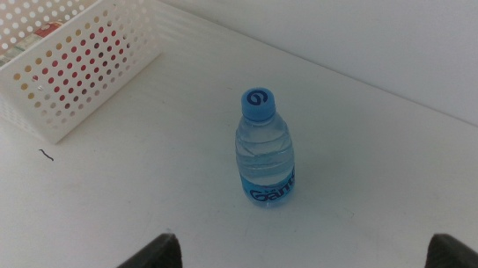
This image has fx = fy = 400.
grip width for the bottle at 262,140 - 6.0 cm
